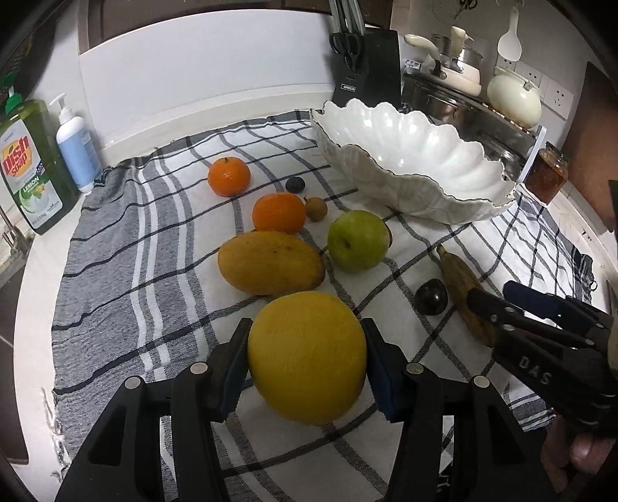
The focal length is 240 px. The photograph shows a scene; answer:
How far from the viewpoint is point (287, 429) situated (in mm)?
119

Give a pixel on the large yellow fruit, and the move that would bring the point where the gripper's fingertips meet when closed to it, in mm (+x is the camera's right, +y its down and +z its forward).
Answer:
(306, 356), offset (0, -1, -50)

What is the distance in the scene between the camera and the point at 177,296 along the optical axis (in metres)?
0.168

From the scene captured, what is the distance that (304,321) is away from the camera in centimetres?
9.0

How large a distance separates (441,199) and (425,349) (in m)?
0.123

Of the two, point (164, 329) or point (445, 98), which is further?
point (445, 98)

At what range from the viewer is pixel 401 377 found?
0.069 m

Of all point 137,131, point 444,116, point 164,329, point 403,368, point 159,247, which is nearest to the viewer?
point 403,368

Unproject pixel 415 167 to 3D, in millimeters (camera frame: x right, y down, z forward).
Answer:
(168, -146, 320)

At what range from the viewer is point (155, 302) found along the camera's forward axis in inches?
6.40

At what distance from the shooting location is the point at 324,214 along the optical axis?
0.224 m

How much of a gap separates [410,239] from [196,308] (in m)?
0.203

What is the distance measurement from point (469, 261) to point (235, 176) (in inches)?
10.36

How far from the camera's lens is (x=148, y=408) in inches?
2.12

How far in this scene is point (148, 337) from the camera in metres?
0.144

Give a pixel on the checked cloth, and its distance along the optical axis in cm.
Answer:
[115,239], 20.0 cm

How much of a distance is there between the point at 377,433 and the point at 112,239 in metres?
0.304

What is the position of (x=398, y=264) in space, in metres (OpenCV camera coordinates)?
(0.082, 0.002, 0.200)

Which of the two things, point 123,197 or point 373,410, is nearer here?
point 373,410
